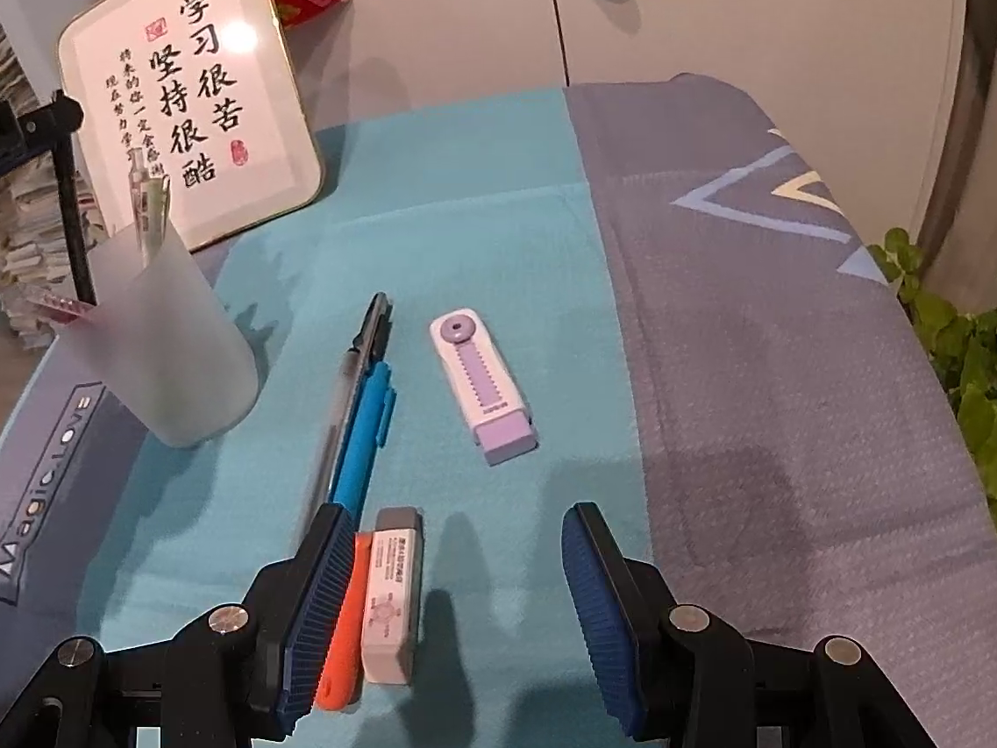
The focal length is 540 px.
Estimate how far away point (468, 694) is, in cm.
15.2
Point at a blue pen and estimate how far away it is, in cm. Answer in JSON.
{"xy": [369, 430], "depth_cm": 22.5}
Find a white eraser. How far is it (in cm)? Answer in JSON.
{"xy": [393, 593], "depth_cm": 17.1}
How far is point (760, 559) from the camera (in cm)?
15.6
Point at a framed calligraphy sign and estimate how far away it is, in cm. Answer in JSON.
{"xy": [194, 97], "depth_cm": 33.5}
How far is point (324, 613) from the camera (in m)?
0.089
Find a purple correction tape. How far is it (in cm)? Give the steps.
Pixel: (483, 387)
Endpoints: (455, 398), (508, 372)
Size in the image = √((508 − 455)² + (398 − 372)²) = 59 px
Real size ≈ 2.4 cm
Distance = focal length × real size ÷ size in the image = 540 × 2.4 ÷ 59 = 22.0 cm
